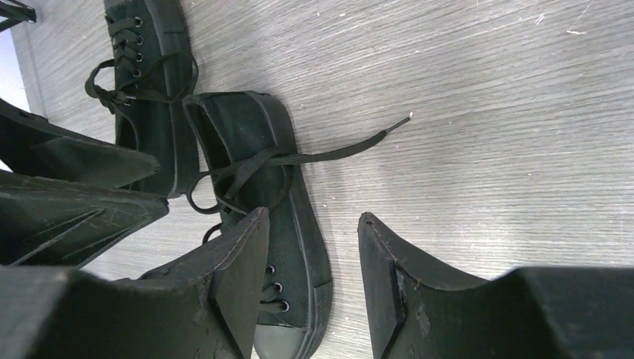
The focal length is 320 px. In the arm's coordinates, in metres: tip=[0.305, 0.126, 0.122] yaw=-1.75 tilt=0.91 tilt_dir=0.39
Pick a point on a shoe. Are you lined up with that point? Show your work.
Shoe: pixel (238, 120)
Where the gripper would land if lowered straight down: (398, 185)
Error right in the image ≈ -0.107 m
Error up in the image ≈ 0.047 m
Image right, in the arm's axes = (cos(yaw), sin(yaw)) = (cos(-1.75), sin(-1.75)) = (-0.178, -0.984)
Image up, in the arm's axes = (-sin(yaw), cos(yaw)) = (0.984, -0.178)
Move = error right × image right + error up × image up = -0.107 × (-0.178, -0.984) + 0.047 × (0.984, -0.178) = (0.065, 0.097) m
New position = tip + move = (0.305, 0.126) + (0.065, 0.097) = (0.370, 0.223) m
Length of the move = √(0.065² + 0.097²) = 0.117 m
Lined up (within 0.02 m)? 0.117 ≥ 0.02, so no
